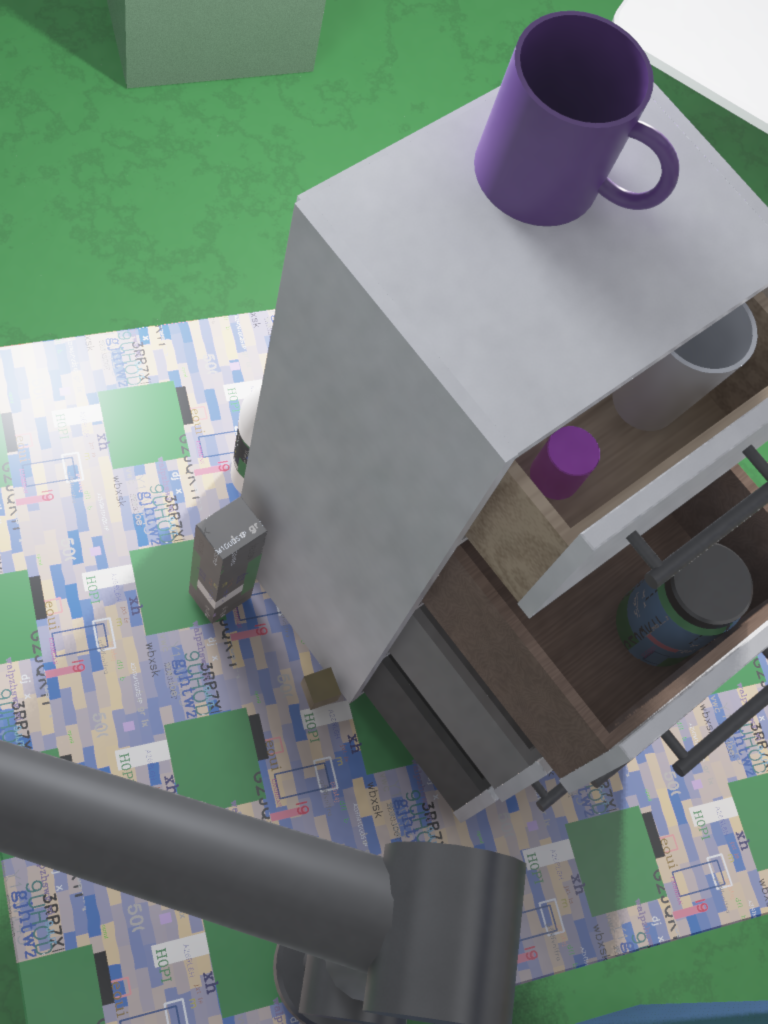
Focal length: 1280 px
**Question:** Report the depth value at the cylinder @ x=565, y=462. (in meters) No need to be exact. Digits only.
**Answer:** 0.82

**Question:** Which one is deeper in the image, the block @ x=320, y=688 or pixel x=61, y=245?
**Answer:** pixel x=61, y=245

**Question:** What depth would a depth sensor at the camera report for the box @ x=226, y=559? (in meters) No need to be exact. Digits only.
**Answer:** 1.07

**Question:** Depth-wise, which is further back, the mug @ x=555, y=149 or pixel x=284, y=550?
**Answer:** pixel x=284, y=550

